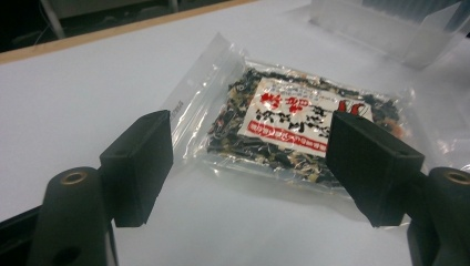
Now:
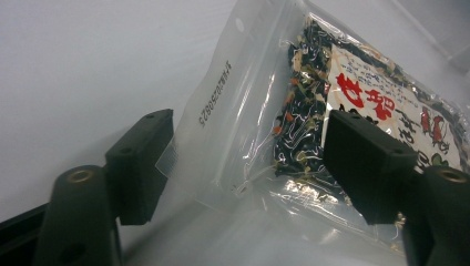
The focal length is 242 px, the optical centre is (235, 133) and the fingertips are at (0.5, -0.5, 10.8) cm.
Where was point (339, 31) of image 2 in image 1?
[270, 68]
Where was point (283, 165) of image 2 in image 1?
[213, 148]
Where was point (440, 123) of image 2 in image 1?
[360, 108]
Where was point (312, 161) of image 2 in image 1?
[231, 142]
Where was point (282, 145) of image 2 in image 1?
[213, 138]
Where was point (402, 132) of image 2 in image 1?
[310, 117]
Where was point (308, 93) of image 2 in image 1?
[235, 108]
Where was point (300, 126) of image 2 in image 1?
[226, 126]
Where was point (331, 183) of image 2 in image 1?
[245, 151]
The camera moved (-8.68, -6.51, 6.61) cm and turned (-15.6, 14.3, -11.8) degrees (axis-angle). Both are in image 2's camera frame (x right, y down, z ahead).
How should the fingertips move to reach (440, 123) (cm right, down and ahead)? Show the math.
Same point in image 1: (360, 108)
Lens distortion: small
With the camera's turn undone = (360, 108) rotated by (15.6, -14.3, 11.8) degrees = (304, 63)
Shift in x = 304 − 440 = -136 px
Pixels from centre = 304 − 235 = 69 px
Depth = (focal length × move right − pixels from centre × move ahead) / shift = (242 × (-8.68) − 69 × 6.61) / (-136) = (-2100.56 − 456.09) / (-136) = -2556.65 / (-136) = 18.8 cm
Right of the camera ≈ 16.2 cm
Down from the camera ≈ -0.8 cm
Offset = (right, down, depth) − fingertips = (16.2, -0.8, 18.8) − (0.5, -0.5, 10.8) = (15.7, -0.3, 8.0) cm
Between the fingers? no
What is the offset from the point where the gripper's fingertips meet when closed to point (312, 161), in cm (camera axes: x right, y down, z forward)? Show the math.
Same point in image 1: (231, 142)
Lens distortion: small
With the camera's turn undone = (231, 142) rotated by (15.6, -14.3, 11.8) degrees = (173, 67)
Shift in x = 173 − 312 = -139 px
Pixels from centre = 173 − 235 = -62 px
Depth = (focal length × move right − pixels from centre × move ahead) / shift = (242 × (-8.68) − (-62) × 6.61) / (-139) = (-2100.56 − (-409.82)) / (-139) = -1690.74 / (-139) = 12.2 cm
Right of the camera = (x − centre x) × depth / focal length = (312 − 235) × 12.2 / 242 = 3.9 cm
Down from the camera = (y − centre y) × depth / focal length = (161 − 133) × 12.2 / 242 = 1.4 cm
Offset = (right, down, depth) − fingertips = (3.9, 1.4, 12.2) − (0.5, -0.5, 10.8) = (3.4, 1.9, 1.4) cm
Between the fingers? no
